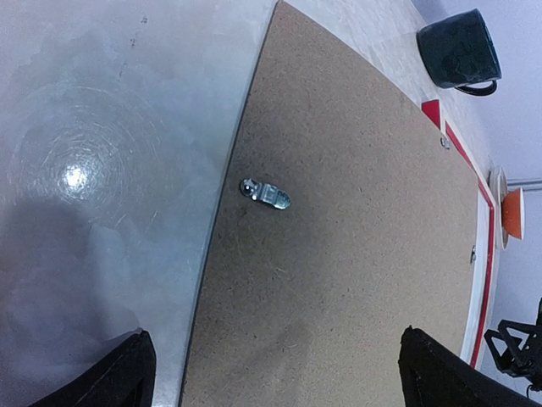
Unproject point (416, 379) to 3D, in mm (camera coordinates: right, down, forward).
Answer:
(48, 58, 80)

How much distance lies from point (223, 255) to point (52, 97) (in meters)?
0.089

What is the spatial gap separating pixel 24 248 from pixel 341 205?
0.146m

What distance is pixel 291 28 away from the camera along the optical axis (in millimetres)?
152

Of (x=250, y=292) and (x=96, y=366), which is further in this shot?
(x=250, y=292)

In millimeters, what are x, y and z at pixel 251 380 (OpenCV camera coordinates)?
(-9, 79, 118)

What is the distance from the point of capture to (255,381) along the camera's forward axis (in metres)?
0.119

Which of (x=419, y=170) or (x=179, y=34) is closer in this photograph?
(x=179, y=34)

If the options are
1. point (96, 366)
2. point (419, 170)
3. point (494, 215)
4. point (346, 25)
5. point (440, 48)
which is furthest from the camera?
point (494, 215)

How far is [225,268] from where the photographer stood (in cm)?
11.8

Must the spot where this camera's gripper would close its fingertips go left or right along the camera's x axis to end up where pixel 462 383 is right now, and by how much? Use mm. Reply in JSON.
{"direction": "right", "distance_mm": 47}

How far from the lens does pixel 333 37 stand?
0.577ft

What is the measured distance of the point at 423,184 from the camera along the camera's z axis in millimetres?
223

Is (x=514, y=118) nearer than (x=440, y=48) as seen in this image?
No

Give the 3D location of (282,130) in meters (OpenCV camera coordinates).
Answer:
(0.005, -0.035, 0.140)

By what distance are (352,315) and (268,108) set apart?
12.1 centimetres

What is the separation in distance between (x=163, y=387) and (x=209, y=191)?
82mm

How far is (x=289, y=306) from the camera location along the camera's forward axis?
5.24 inches

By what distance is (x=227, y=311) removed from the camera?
116mm

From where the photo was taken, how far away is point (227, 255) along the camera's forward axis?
0.389ft

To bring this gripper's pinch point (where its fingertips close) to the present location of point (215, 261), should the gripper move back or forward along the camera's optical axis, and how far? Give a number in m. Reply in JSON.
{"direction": "forward", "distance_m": 0.021}

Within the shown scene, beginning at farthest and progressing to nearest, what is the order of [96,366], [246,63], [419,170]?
[419,170]
[246,63]
[96,366]

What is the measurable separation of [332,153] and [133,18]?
119 mm

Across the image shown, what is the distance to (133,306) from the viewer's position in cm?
9.5

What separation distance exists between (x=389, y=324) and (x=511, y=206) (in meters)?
0.536

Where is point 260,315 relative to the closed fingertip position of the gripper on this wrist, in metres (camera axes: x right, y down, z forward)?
(-0.006, -0.002, 0.029)

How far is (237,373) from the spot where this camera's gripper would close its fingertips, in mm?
34
